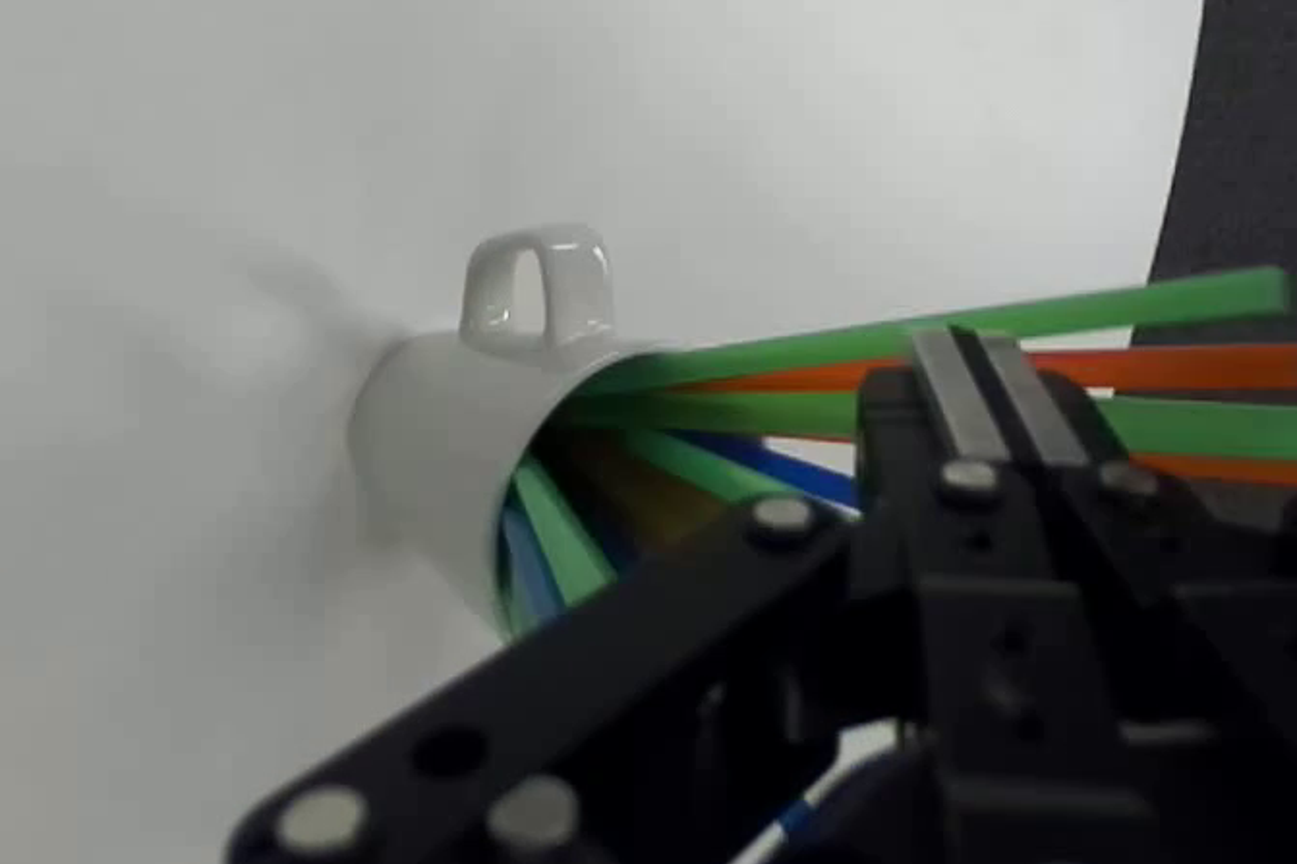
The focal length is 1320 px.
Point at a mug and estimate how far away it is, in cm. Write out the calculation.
Pixel: (464, 387)
Edges: (407, 545), (582, 224)
Apparent size = √((582 − 407)² + (545 − 224)²) = 366 px
True size ≈ 10.0 cm
Depth = focal length × true size ÷ apparent size = 1320 × 10.0 ÷ 366 = 36.1 cm
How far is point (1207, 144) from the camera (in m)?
2.01
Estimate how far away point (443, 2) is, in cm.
39.9
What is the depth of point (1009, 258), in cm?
58.3
